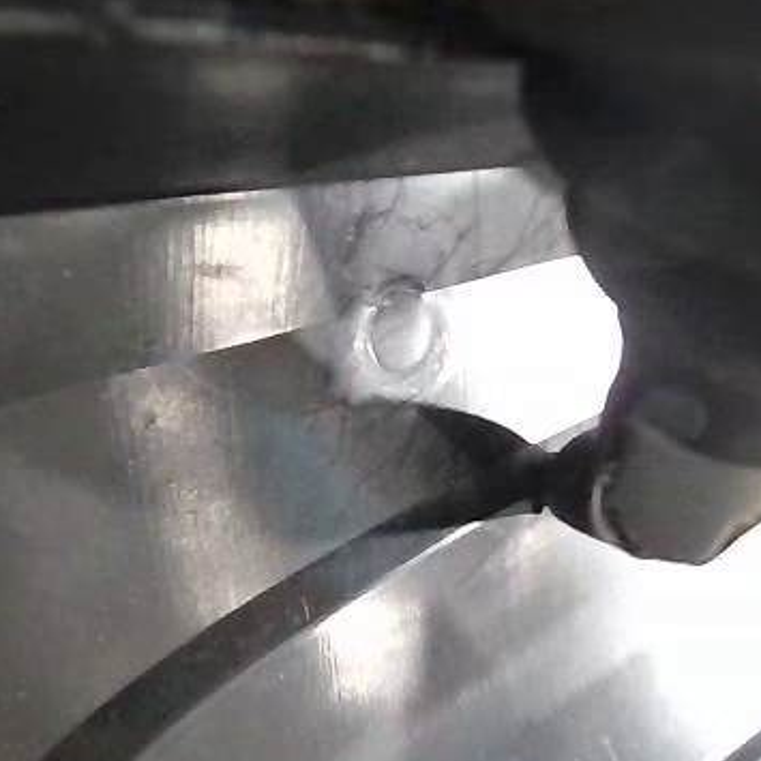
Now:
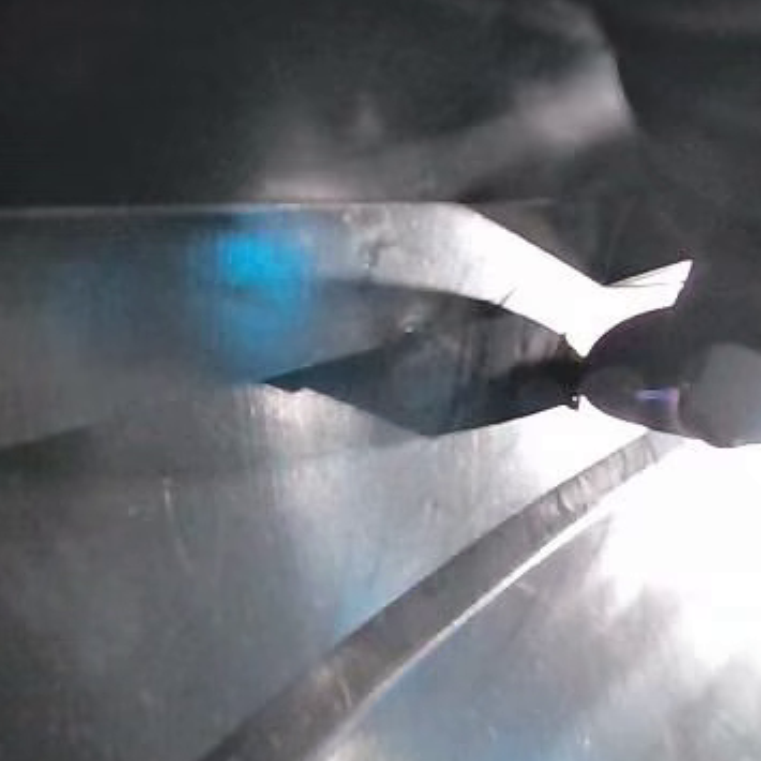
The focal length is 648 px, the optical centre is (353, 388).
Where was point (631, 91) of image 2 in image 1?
on the gripper
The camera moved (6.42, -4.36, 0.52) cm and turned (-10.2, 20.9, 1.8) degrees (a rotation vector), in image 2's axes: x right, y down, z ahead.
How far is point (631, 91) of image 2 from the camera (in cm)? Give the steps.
Same point in image 1: it moves with the camera, so can't triangulate
Depth by eye ≈ 6.5 cm
